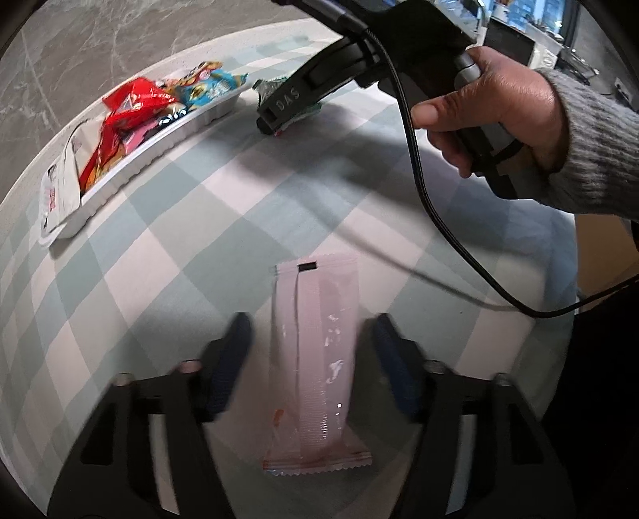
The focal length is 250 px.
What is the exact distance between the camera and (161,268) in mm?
154

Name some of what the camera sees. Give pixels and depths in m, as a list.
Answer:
- pale green-and-white checked cloth [167, 255]: 0.160 m

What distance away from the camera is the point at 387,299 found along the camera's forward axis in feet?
0.48

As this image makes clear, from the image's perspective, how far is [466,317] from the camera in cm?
14.1

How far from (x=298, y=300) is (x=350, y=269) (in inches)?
1.48

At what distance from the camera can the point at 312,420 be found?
0.289ft

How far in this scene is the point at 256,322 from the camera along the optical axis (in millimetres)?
139

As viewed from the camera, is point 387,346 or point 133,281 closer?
point 387,346

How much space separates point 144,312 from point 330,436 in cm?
13.9

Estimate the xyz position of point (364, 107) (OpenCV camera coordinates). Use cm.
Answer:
(6.3, -18.6, 26.1)

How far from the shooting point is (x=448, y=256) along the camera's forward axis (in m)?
0.16

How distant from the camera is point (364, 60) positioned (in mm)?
88

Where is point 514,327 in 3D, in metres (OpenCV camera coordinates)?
(0.155, 0.053, 0.137)

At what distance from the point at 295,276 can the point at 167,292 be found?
0.09 metres

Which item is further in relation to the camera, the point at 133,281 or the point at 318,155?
the point at 318,155

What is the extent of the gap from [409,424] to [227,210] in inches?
7.54

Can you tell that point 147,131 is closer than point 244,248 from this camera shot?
No

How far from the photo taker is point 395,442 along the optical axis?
105 mm
